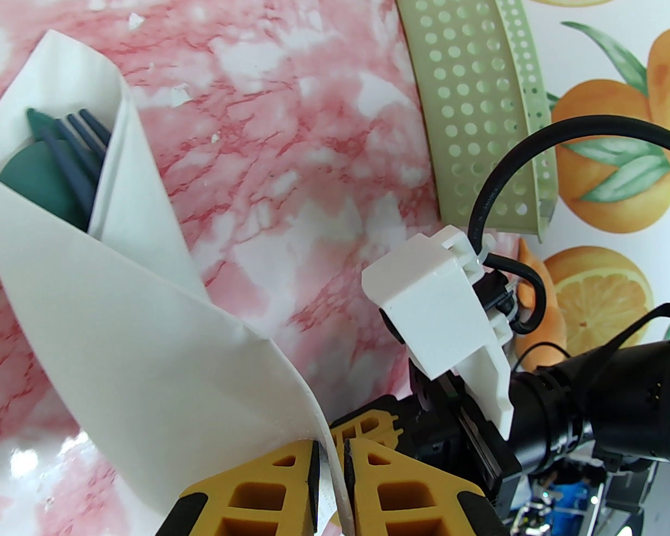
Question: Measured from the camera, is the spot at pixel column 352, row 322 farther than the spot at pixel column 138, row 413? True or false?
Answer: True.

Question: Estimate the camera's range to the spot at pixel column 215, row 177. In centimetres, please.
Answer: 13 cm.

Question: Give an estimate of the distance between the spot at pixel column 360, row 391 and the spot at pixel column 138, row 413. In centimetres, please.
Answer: 15 cm.

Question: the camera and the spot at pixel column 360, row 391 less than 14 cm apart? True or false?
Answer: False.

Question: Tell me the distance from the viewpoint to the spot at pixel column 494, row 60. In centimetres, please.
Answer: 20 cm.

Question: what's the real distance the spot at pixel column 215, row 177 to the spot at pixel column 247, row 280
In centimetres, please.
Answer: 4 cm.

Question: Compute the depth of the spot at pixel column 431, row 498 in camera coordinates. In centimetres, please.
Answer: 6 cm.

